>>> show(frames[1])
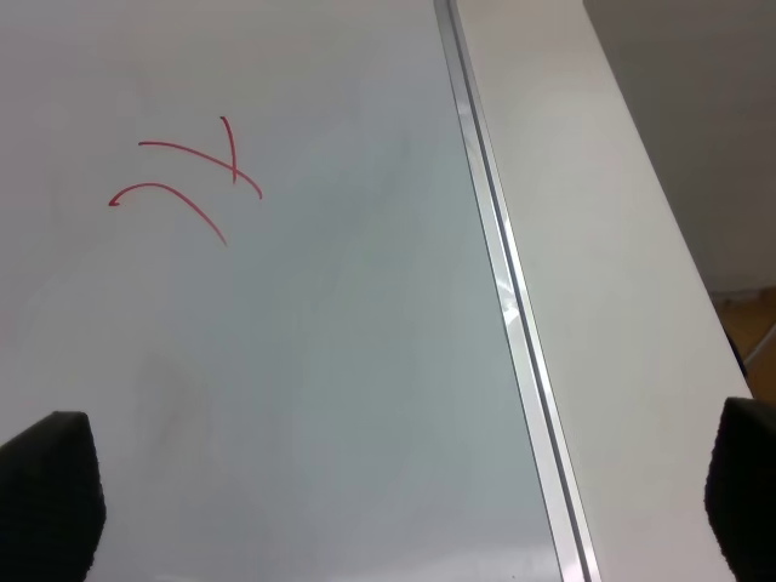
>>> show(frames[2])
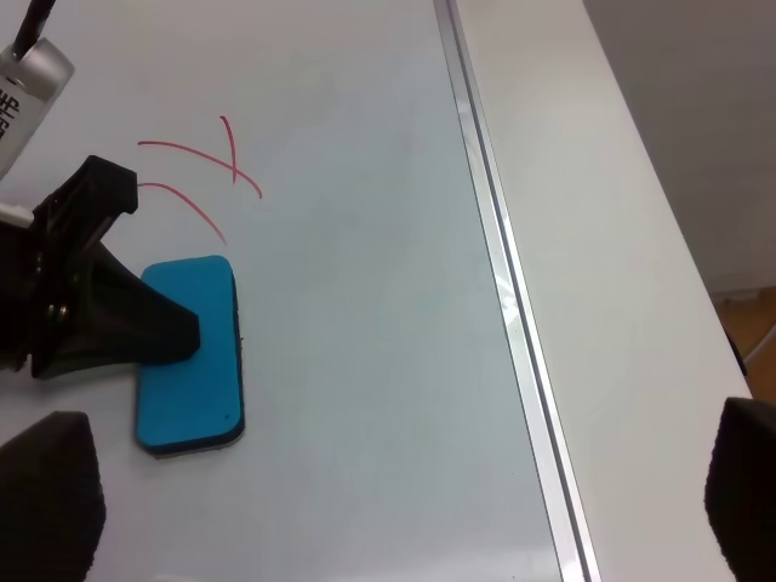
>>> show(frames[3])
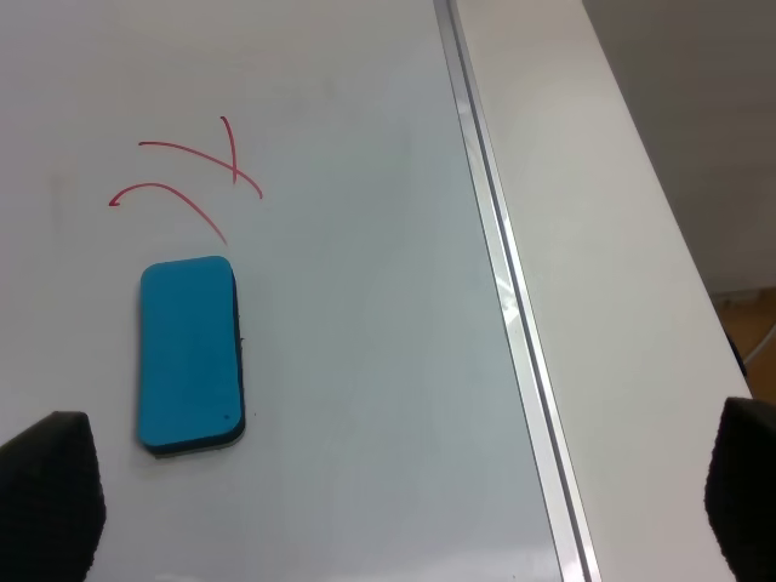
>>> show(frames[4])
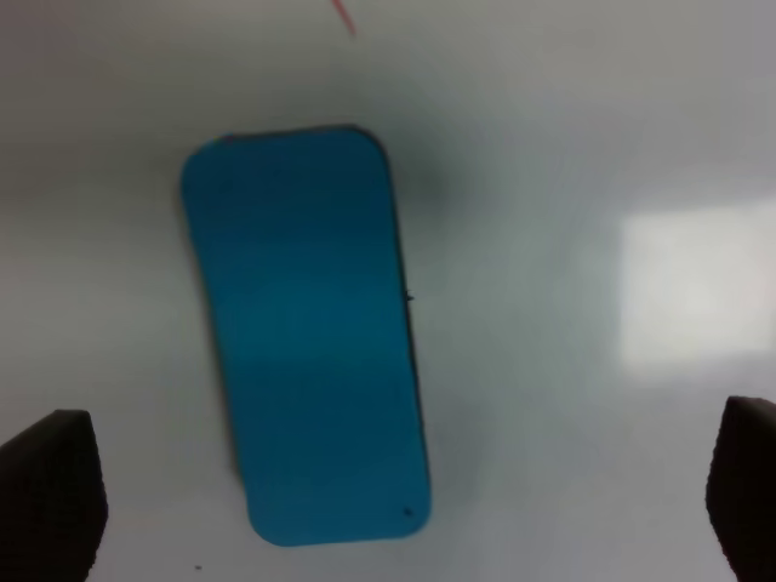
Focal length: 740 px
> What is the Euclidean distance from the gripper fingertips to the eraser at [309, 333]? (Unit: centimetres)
8.0cm from the fingertips.
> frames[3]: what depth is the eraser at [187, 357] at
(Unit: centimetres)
Around 39.7cm.
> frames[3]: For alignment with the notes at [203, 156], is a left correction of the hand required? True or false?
true
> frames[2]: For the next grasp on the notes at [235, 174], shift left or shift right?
Easy: left.
